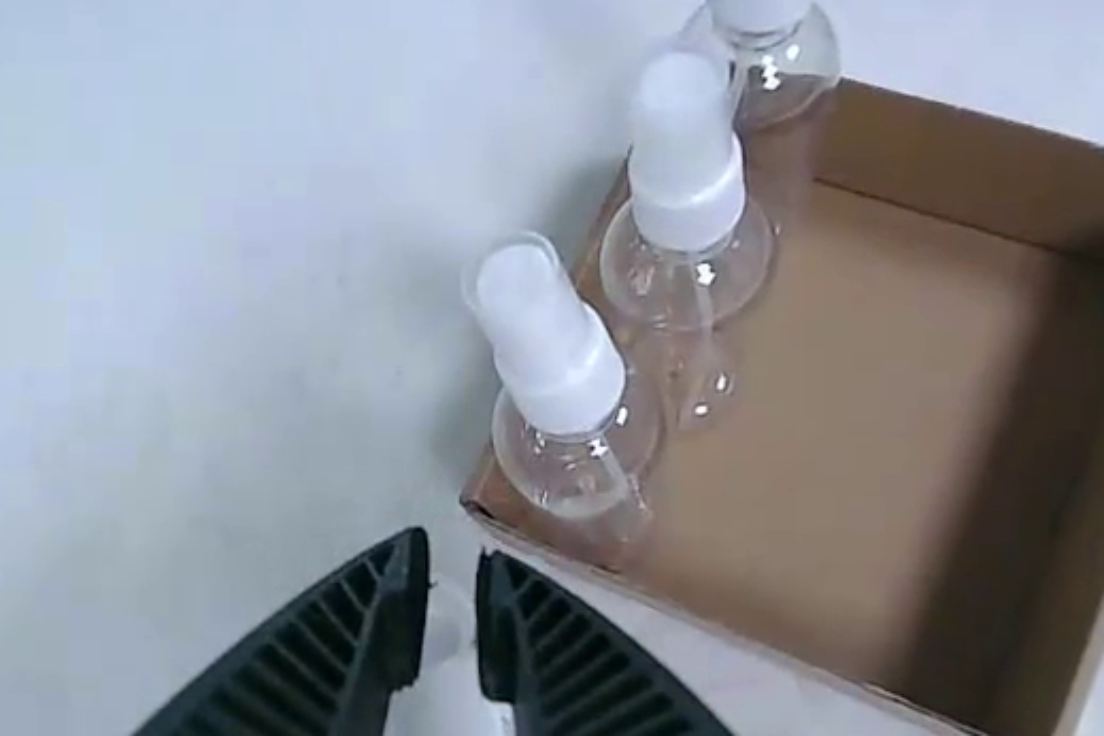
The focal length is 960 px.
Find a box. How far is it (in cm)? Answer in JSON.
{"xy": [905, 386], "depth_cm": 31.7}
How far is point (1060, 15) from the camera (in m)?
0.348
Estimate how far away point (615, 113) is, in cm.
36.7
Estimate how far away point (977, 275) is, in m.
0.323
